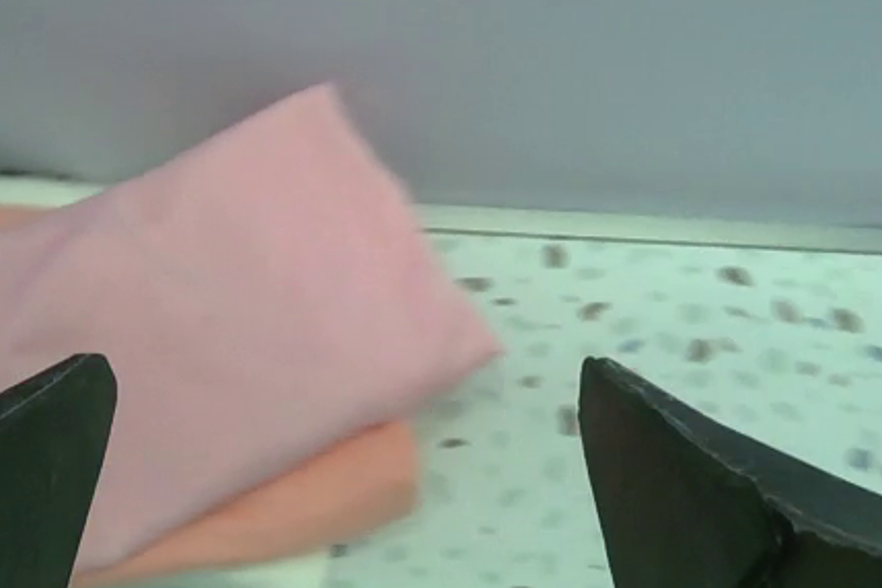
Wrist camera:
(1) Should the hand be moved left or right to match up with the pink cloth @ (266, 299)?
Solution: left
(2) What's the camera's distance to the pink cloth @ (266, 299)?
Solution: 462mm
